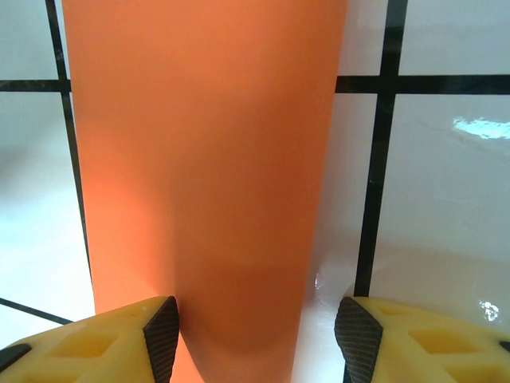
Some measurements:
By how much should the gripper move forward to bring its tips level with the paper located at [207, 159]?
About 0.014 m, forward only.
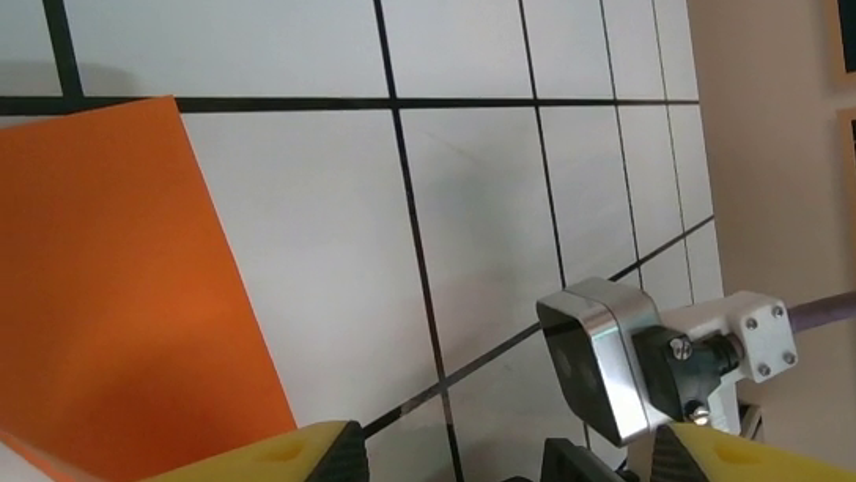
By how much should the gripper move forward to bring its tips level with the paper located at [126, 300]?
About 0.039 m, forward only.
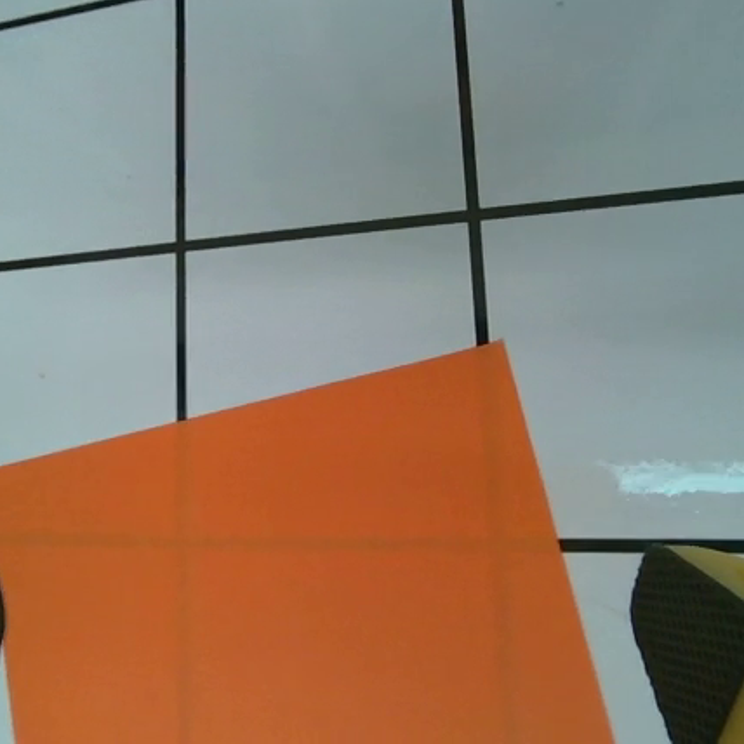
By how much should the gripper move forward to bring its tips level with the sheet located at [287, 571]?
About 0.092 m, forward only.
